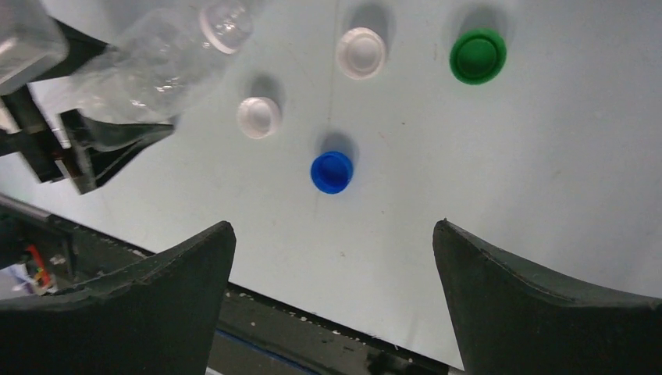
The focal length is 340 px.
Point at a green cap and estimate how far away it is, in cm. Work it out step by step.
Pixel: (478, 48)
Edge pixels: (450, 56), (505, 56)
Size in pixels = 505 - 450 = 55 px
True size ~ 2.9 cm
Depth = focal length * true size / size in pixels = 340 * 2.9 / 55 = 17.9 cm
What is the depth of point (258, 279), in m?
0.319
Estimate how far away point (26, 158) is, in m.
0.213
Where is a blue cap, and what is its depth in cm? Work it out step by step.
Pixel: (332, 169)
Edge pixels: (331, 151), (331, 194)
Size in pixels = 194 - 151 = 43 px
True size ~ 3.1 cm
Depth = focal length * true size / size in pixels = 340 * 3.1 / 43 = 24.5 cm
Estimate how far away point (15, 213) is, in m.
0.421
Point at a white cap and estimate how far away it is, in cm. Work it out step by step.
Pixel: (361, 47)
Edge pixels: (342, 72), (378, 36)
Size in pixels = sqrt((378 - 342)**2 + (72 - 36)**2) = 51 px
True size ~ 3.1 cm
Depth = focal length * true size / size in pixels = 340 * 3.1 / 51 = 20.7 cm
